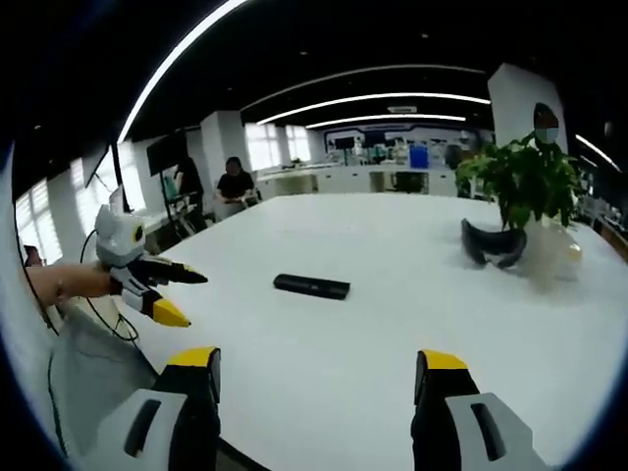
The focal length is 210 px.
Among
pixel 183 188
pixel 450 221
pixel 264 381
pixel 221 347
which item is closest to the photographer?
pixel 264 381

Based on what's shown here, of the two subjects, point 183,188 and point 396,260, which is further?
point 183,188

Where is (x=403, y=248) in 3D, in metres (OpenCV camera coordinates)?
(0.217, -0.003, 0.479)

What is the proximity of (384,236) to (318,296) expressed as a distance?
29.3cm

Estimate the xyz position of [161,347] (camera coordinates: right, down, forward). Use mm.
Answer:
(-273, 174, 262)

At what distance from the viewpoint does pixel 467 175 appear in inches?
16.22

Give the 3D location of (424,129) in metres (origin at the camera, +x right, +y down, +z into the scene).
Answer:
(2.409, -2.674, 3.555)

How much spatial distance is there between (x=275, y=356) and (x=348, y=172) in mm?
2413

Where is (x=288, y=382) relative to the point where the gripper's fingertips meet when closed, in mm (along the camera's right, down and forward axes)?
(-44, 107, 88)

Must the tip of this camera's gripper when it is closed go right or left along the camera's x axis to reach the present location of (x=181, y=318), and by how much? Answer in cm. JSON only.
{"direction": "left", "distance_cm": 16.5}

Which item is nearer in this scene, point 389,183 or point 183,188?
point 183,188

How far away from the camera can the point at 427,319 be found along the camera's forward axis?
0.884 feet

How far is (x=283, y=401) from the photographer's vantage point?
0.190 meters

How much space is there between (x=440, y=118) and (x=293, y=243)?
15.528 ft

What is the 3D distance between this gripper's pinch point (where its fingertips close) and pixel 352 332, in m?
0.170

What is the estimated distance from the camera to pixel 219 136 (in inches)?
107.15

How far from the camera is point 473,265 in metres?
0.361

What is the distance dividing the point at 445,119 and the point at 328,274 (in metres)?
4.860

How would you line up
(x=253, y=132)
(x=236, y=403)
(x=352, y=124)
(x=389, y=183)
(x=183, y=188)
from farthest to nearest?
(x=352, y=124) → (x=253, y=132) → (x=389, y=183) → (x=183, y=188) → (x=236, y=403)

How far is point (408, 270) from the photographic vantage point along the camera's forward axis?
0.393 meters

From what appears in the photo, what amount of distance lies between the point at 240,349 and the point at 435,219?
688mm

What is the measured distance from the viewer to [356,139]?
407.5 cm

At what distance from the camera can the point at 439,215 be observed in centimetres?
66.5

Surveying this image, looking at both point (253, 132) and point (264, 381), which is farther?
point (253, 132)

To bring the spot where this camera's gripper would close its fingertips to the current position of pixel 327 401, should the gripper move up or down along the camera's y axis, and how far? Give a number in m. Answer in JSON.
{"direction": "down", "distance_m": 0.114}

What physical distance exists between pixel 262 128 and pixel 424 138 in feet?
11.830

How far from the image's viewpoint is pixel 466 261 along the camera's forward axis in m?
0.380
